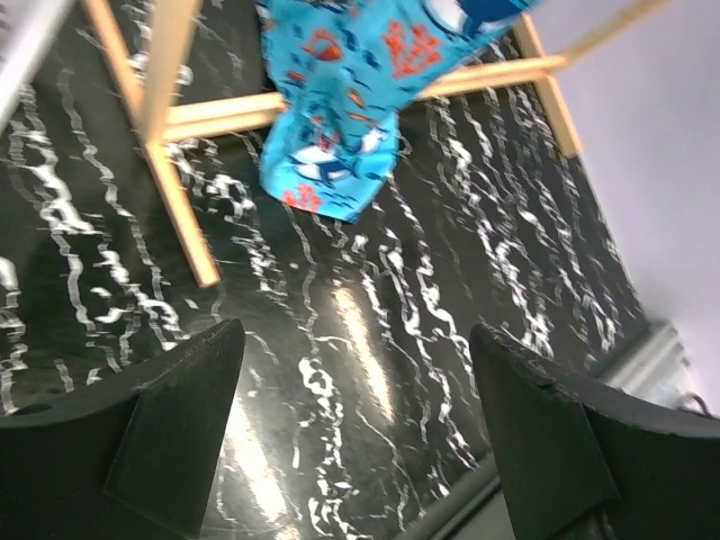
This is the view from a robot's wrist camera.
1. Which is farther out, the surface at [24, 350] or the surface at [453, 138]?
The surface at [453, 138]
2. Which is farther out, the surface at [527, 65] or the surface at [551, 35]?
The surface at [551, 35]
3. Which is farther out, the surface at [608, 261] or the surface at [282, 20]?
The surface at [608, 261]
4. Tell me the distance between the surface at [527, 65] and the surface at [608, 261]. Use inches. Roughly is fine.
13 inches
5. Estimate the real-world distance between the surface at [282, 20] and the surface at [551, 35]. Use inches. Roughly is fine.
22 inches
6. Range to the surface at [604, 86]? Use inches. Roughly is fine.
28 inches
